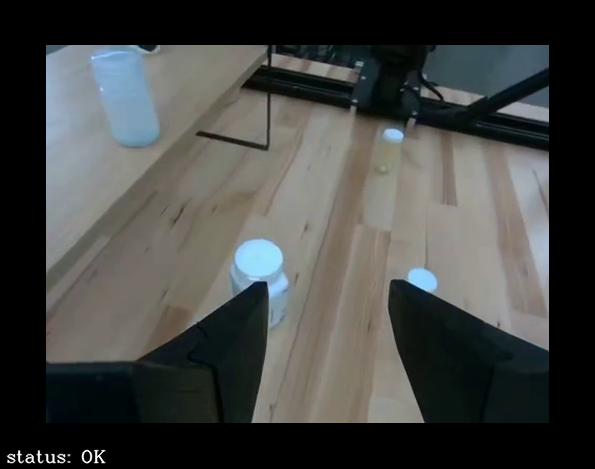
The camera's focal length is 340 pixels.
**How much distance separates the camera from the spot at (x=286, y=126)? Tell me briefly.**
0.576 metres.

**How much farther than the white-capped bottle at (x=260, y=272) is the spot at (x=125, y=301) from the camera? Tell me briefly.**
Around 0.064 metres deeper.

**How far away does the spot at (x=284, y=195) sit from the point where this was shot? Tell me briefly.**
Roughly 0.455 metres.

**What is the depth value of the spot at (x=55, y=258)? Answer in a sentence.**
The camera is 0.181 metres from the spot at (x=55, y=258).

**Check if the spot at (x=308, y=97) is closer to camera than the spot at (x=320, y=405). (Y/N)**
N

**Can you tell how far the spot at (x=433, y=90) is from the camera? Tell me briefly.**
Close to 0.655 metres.

